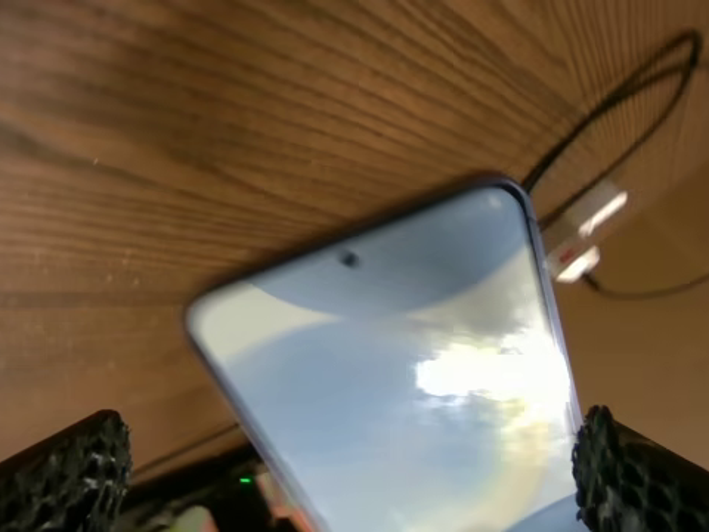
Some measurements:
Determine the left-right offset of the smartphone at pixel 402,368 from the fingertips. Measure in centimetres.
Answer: right by 1.1
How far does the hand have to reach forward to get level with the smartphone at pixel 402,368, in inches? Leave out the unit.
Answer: 0.7
